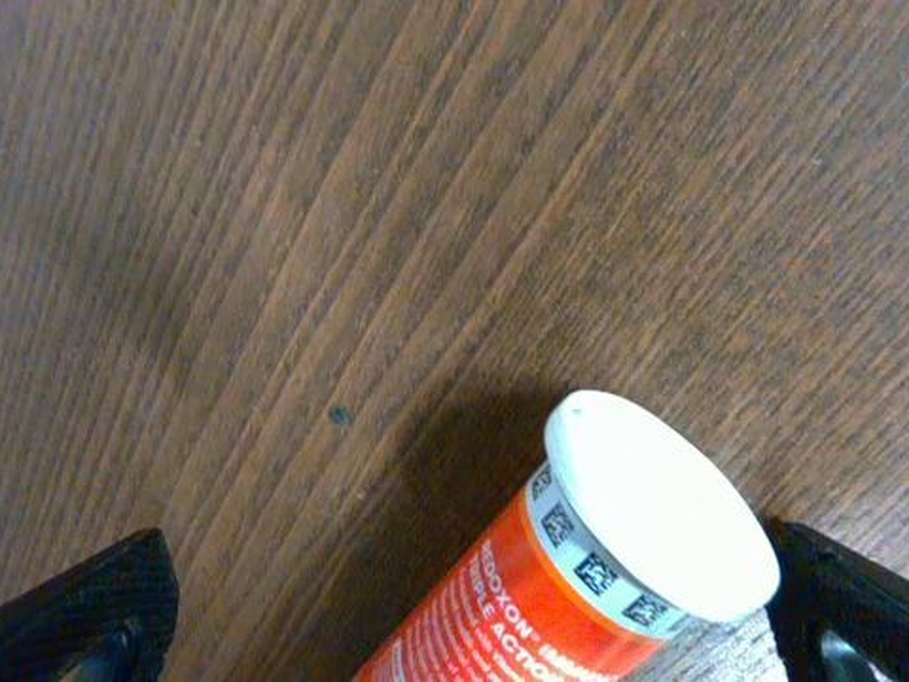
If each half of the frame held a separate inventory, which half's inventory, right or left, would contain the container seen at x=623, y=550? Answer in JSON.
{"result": "right"}
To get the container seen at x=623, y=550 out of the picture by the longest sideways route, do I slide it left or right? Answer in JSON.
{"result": "left"}
